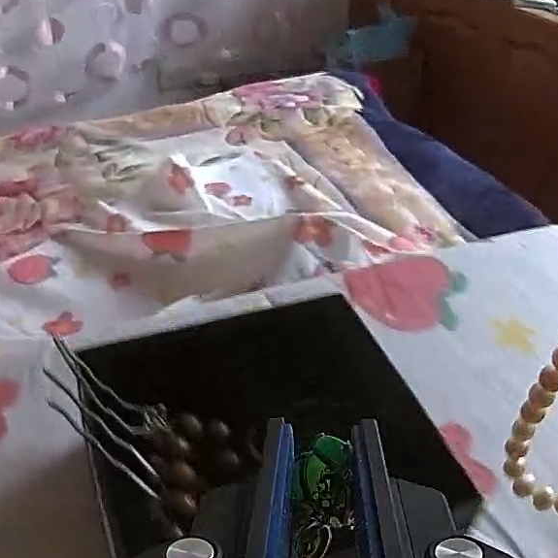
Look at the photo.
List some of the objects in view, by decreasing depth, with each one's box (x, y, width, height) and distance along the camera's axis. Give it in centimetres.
- silver metal hairpin: [53, 338, 118, 100]; 24.2 cm
- silver metal hairpin: [44, 367, 117, 139]; 21.2 cm

